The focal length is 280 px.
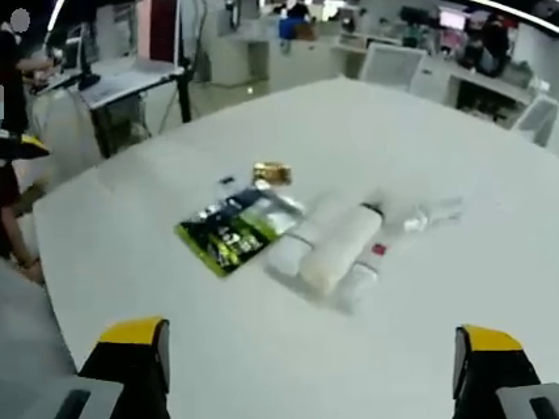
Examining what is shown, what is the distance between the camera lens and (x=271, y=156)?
520 mm

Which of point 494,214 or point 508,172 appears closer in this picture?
point 494,214

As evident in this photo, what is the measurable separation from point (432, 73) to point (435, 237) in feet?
7.140

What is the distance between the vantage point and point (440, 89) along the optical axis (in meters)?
1.888

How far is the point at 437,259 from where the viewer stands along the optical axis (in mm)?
310

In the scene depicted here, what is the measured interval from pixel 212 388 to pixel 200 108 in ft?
10.141

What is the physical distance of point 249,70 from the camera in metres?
3.416

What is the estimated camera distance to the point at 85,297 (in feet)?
0.876

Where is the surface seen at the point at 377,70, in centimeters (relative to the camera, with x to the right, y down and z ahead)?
(63.3, -91.5, 156.6)

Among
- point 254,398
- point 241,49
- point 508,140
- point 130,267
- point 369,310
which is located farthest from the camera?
point 241,49

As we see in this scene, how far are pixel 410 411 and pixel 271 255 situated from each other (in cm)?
21.7

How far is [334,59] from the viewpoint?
235.3 centimetres

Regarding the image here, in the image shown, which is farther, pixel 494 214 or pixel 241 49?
pixel 241 49

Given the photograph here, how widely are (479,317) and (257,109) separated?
70.9 cm

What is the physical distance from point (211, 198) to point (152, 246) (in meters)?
0.122

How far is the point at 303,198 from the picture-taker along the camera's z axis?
0.415 meters

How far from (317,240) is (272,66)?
2.964 m

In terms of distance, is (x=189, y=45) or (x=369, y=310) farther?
(x=189, y=45)

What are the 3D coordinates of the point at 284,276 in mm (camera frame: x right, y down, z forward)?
(5, 75, 303)

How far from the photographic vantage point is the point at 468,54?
2626mm

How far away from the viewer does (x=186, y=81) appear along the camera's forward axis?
2.587ft

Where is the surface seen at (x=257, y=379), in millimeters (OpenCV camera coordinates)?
(-22, 151, 213)

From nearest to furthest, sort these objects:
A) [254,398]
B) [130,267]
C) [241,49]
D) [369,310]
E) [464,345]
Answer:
[464,345] < [254,398] < [369,310] < [130,267] < [241,49]
